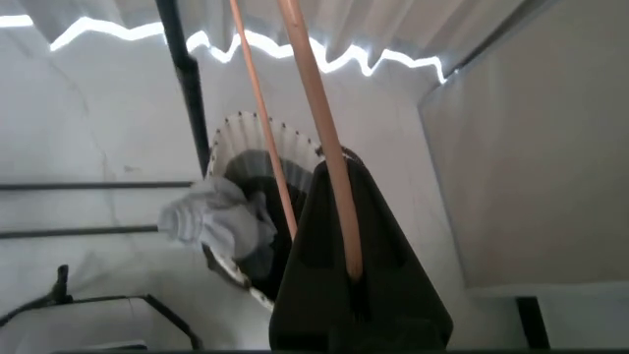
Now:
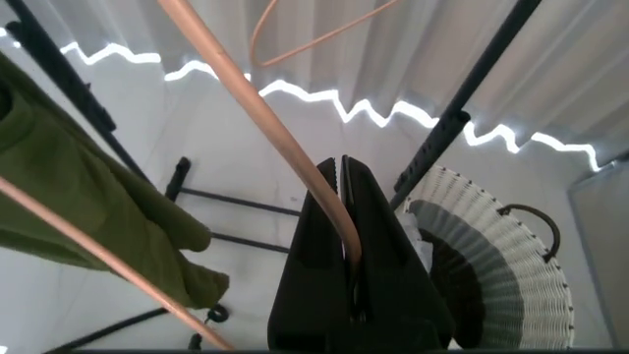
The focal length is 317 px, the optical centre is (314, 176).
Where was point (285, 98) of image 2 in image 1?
[100, 40]
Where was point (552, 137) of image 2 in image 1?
[402, 53]
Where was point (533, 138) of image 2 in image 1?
[383, 56]
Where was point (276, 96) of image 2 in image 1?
[88, 39]
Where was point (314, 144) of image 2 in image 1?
[142, 96]
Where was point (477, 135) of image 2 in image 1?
[328, 60]
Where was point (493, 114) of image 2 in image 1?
[337, 34]
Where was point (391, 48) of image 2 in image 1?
out of view
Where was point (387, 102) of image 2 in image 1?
[220, 32]
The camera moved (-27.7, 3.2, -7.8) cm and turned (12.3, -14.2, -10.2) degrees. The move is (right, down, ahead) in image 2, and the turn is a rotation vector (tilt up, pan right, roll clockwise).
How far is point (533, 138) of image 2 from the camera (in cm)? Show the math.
Same point in image 1: (383, 56)
Lens distortion: small
With the camera's turn undone = (383, 56) rotated by (-12.3, 14.2, 10.2) degrees = (481, 143)
Disparity in x = 481 − 533 = -52 px
Pixels from centre = 481 − 314 = 167 px
Depth = (focal length × move right − pixels from centre × move ahead) ÷ disparity = (317 × (-27.7) − 167 × (-7.8)) ÷ (-52) = (-8780.9 − (-1302.6)) ÷ (-52) = -7478.3 ÷ (-52) = 143.8 cm
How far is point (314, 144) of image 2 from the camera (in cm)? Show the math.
Same point in image 1: (142, 96)
Lens distortion: small
With the camera's turn undone = (142, 96) rotated by (-12.3, 14.2, 10.2) degrees = (246, 151)
Disparity in x = 246 − 314 = -68 px
Pixels from centre = 246 − 314 = -68 px
Depth = (focal length × move right − pixels from centre × move ahead) ÷ disparity = (317 × (-27.7) − (-68) × (-7.8)) ÷ (-68) = (-8780.9 − 530.4) ÷ (-68) = -9311.3 ÷ (-68) = 136.9 cm
